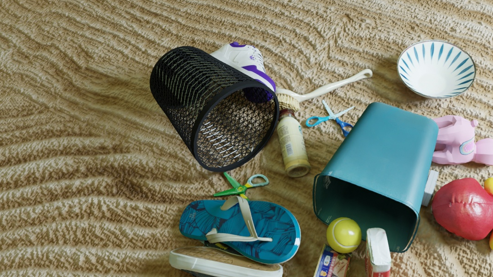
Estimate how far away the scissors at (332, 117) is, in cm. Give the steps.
Edge pixels: (306, 120), (349, 132)
Real size across the line of sight ≈ 10.6 cm
Size in pixels = √((349 - 306)² + (132 - 120)²) = 45 px
Focal length ≈ 420 px
Depth = focal length × real size / size in pixels = 420 × 10.6 / 45 = 98.9 cm
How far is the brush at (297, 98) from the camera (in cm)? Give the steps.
Edge pixels: (276, 96), (372, 75)
Real size across the line of sight ≈ 24.0 cm
Size in pixels = √((372 - 276)² + (96 - 75)²) = 98 px
Depth = focal length × real size / size in pixels = 420 × 24.0 / 98 = 102.9 cm
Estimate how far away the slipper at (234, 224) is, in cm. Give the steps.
Edge pixels: (186, 206), (299, 246)
Real size across the line of sight ≈ 23.4 cm
Size in pixels = √((299 - 186)² + (246 - 206)²) = 120 px
Depth = focal length × real size / size in pixels = 420 × 23.4 / 120 = 81.9 cm
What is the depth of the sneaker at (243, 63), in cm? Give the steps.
Edge pixels: (224, 45), (269, 100)
Real size across the line of sight ≈ 18.0 cm
Size in pixels = √((269 - 224)² + (100 - 45)²) = 71 px
Depth = focal length × real size / size in pixels = 420 × 18.0 / 71 = 106.5 cm
